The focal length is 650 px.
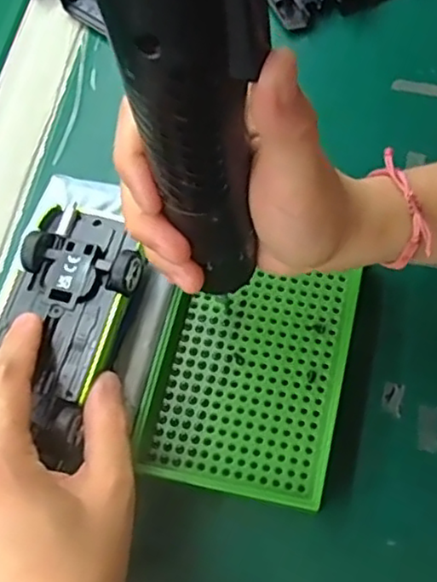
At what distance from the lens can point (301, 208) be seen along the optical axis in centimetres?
22.3

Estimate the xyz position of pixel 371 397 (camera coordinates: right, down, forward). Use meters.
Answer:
(0.077, 0.053, 0.317)

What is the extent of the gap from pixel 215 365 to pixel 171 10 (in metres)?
0.20

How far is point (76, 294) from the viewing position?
0.997ft

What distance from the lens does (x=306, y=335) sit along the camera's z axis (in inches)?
12.82

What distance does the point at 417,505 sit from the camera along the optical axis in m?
0.30

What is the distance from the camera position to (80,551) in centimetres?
24.3

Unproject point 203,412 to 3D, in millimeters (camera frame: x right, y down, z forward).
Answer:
(-7, 59, 317)

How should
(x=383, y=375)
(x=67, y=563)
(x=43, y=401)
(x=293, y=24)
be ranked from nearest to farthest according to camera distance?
(x=67, y=563) → (x=43, y=401) → (x=383, y=375) → (x=293, y=24)

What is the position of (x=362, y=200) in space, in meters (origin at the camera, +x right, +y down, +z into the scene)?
(0.059, -0.037, 0.262)

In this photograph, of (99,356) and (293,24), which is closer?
(99,356)

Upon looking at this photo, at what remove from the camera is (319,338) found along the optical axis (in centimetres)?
32.4

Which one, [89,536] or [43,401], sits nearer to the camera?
[89,536]

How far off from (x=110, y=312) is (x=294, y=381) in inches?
3.70

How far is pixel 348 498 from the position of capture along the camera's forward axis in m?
0.30

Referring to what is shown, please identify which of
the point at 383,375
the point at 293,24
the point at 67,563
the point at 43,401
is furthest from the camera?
the point at 293,24

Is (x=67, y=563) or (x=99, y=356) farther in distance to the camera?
(x=99, y=356)

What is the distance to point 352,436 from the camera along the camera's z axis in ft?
1.01

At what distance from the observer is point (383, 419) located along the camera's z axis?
0.31m

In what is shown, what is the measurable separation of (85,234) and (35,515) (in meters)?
0.13

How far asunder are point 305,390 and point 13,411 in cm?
13.4

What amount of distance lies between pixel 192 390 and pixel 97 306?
0.06m

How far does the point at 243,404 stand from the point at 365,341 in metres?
0.07
